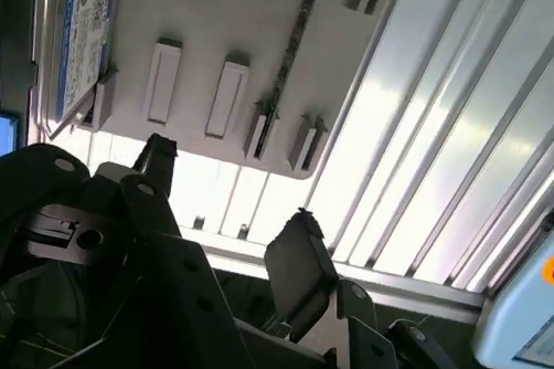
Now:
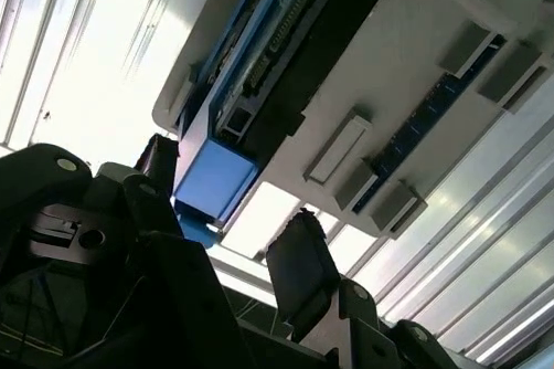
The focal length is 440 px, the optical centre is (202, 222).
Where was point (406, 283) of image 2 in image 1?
[357, 220]
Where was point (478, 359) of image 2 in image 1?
[468, 287]
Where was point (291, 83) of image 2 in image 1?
[10, 39]
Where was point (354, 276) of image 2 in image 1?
hidden
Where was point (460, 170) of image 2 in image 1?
[366, 91]
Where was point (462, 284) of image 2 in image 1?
[418, 209]
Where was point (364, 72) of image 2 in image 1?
[223, 18]
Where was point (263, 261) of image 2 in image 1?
[205, 228]
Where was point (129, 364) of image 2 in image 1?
on the gripper
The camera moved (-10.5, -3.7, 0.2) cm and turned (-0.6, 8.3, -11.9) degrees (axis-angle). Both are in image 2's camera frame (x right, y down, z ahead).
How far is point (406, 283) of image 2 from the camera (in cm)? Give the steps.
In image 1: (357, 220)
Lens distortion: small
Corrected for the turn = (357, 220) rotated by (0.6, -8.3, 11.9) degrees = (286, 240)
Disparity in x = 286 - 406 = -120 px
Pixels from centre = 286 - 202 = 84 px
Depth = (focal length * move right - pixels from centre * move ahead) / disparity = (440 * (-10.5) - 84 * 0.2) / (-120) = (-4620 - 16.8) / (-120) = -4636.8 / (-120) = 38.6 cm
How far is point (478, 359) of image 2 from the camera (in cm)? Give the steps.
In image 1: (468, 287)
Lens distortion: small
Corrected for the turn = (468, 287) rotated by (0.6, -8.3, 11.9) degrees = (371, 321)
Disparity in x = 371 - 478 = -107 px
Pixels from centre = 371 - 202 = 169 px
Depth = (focal length * move right - pixels from centre * move ahead) / disparity = (440 * (-10.5) - 169 * 0.2) / (-107) = (-4620 - 33.8) / (-107) = -4653.8 / (-107) = 43.5 cm
